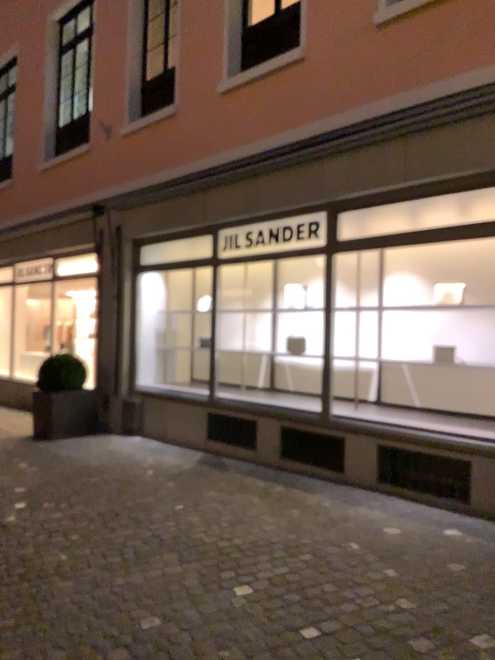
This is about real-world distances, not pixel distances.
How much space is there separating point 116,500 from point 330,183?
313cm

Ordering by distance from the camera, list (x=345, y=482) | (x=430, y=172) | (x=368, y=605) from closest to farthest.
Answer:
(x=368, y=605) → (x=430, y=172) → (x=345, y=482)

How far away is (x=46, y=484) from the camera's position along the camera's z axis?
4637mm

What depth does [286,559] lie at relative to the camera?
314 centimetres

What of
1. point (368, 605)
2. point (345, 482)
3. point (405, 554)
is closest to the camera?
point (368, 605)

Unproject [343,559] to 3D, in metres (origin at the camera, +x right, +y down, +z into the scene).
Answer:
(0.54, 1.33, 3.13)

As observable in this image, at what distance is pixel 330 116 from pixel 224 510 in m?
3.34

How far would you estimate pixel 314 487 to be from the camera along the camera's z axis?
4.52 meters

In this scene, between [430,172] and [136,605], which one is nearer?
[136,605]

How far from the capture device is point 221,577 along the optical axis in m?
2.93

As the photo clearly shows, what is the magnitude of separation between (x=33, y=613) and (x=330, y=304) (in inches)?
131

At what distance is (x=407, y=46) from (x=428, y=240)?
1503 millimetres

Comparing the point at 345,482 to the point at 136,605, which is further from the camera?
the point at 345,482

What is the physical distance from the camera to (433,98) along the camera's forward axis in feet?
13.2

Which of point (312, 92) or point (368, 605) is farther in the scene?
point (312, 92)

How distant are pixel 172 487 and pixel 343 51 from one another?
393 centimetres

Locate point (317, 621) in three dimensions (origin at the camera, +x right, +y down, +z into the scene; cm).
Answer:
(32, 134, 250)

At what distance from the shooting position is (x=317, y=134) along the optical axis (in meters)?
4.78

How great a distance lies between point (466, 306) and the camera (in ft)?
15.0

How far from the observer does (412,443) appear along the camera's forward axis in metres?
4.34

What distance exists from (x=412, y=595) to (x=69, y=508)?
8.15 feet

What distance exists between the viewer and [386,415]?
490 centimetres

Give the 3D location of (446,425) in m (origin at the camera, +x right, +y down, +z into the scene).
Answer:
(1.59, 0.82, 4.43)
